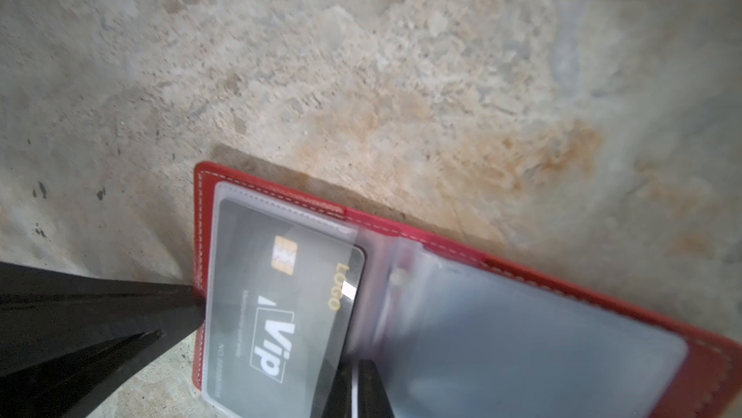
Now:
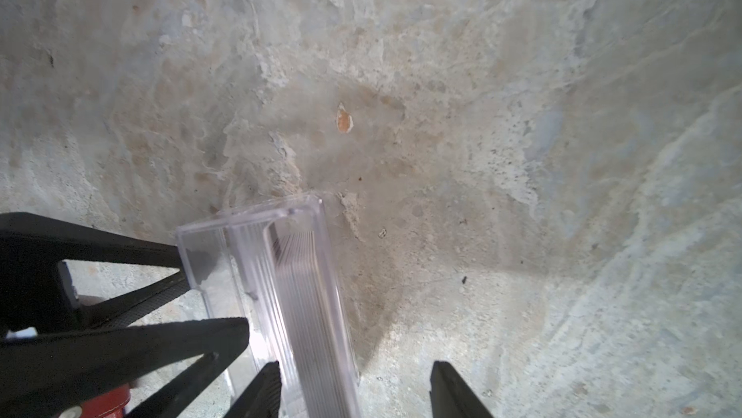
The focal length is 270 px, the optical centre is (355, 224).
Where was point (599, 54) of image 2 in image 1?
out of view
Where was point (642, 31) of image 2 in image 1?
out of view
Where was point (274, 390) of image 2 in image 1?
on the gripper
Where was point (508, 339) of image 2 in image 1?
out of view
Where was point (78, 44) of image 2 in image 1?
out of view
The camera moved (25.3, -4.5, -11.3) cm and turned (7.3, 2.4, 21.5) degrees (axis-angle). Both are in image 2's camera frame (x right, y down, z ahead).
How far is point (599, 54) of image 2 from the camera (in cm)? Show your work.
Same point in image 1: out of view, so can't triangulate
Depth ≈ 10.6 cm
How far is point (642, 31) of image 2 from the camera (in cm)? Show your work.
Same point in image 1: out of view, so can't triangulate
Depth ≈ 10.3 cm
